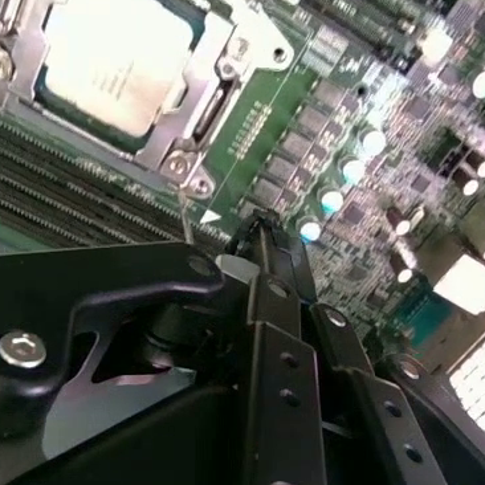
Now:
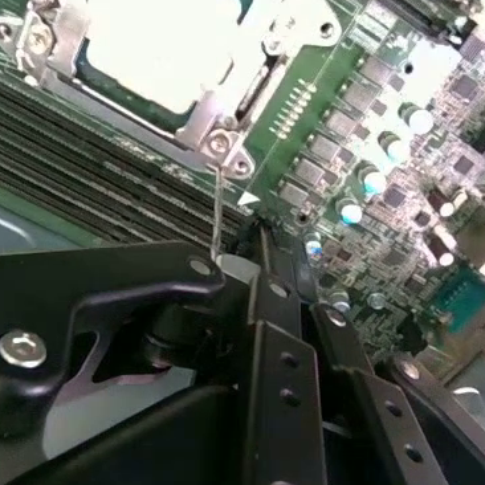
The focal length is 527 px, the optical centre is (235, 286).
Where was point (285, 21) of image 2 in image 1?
[238, 47]
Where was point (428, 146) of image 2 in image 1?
[385, 165]
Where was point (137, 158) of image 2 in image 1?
[99, 179]
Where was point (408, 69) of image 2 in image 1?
[361, 92]
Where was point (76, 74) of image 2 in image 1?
[36, 99]
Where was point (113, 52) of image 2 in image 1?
[72, 77]
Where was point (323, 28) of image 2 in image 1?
[276, 53]
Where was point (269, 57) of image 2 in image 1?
[223, 81]
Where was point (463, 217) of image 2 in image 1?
[421, 234]
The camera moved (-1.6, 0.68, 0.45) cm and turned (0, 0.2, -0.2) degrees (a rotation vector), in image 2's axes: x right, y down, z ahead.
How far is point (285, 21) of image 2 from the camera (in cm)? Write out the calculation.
Match in image 1: (238, 47)
Lens distortion: small
Without the rotation = (238, 47) rotated by (0, -0.2, 0.2) degrees = (237, 47)
Shift in x = 237 - 285 = -48 px
Pixels from centre = 237 - 235 = 2 px
Depth = (focal length × move right - pixels from centre × move ahead) / shift = (527 × (-1.6) - 2 × 0.45) / (-48) = (-843.2 - 0.9) / (-48) = -844.1 / (-48) = 17.6 cm
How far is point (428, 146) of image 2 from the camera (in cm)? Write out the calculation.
Match in image 1: (385, 165)
Lens distortion: small
Without the rotation = (385, 165) rotated by (0, -0.2, 0.2) degrees = (383, 166)
Shift in x = 383 - 428 = -45 px
Pixels from centre = 383 - 235 = 148 px
Depth = (focal length × move right - pixels from centre × move ahead) / shift = (527 × (-1.6) - 148 × 0.45) / (-45) = (-843.2 - 66.6) / (-45) = -909.8 / (-45) = 20.2 cm
